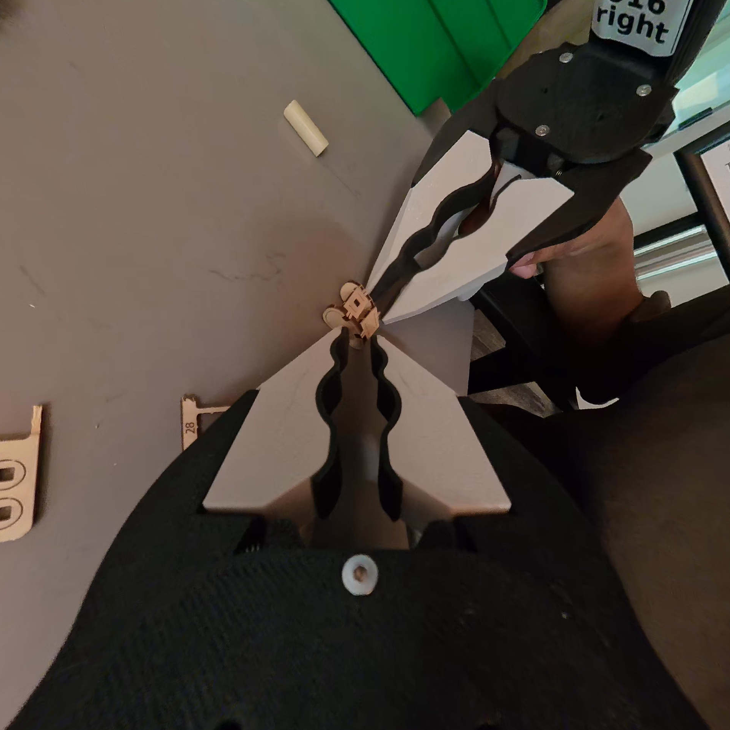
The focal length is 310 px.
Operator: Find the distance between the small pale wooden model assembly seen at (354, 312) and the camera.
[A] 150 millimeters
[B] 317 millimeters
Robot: A
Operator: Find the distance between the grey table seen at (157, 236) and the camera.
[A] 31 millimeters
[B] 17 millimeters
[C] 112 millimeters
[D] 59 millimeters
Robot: C
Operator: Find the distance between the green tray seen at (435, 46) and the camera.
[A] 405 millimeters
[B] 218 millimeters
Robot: B
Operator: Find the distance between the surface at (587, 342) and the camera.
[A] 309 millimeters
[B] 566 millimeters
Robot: A
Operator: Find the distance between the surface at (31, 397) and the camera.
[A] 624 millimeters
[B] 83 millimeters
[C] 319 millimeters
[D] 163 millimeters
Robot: B
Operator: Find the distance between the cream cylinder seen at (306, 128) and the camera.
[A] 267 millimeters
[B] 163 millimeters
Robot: B
